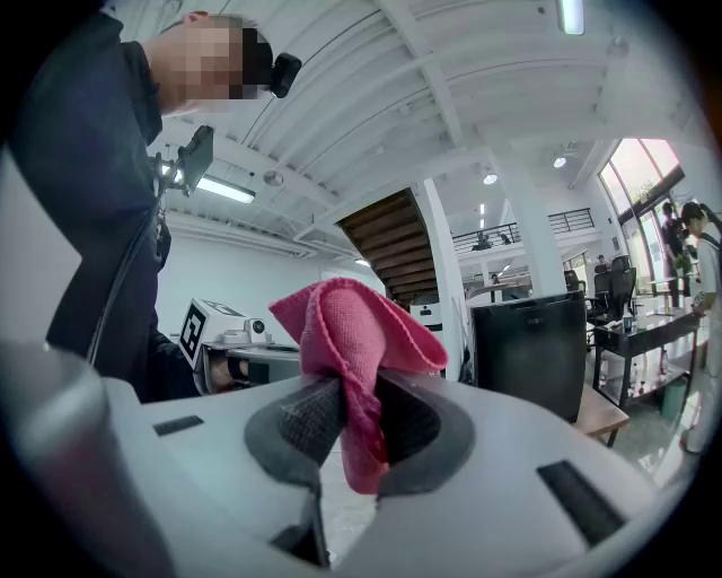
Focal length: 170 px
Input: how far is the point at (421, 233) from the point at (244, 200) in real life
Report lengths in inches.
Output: 97.8 inches
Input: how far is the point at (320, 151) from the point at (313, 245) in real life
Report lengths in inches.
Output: 70.2 inches
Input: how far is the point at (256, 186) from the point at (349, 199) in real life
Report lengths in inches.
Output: 47.8 inches
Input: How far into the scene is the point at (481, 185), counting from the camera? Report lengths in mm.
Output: 5083 millimeters
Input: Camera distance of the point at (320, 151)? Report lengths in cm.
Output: 151.6 centimeters
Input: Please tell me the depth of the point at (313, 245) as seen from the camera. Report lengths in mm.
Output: 3107 millimeters
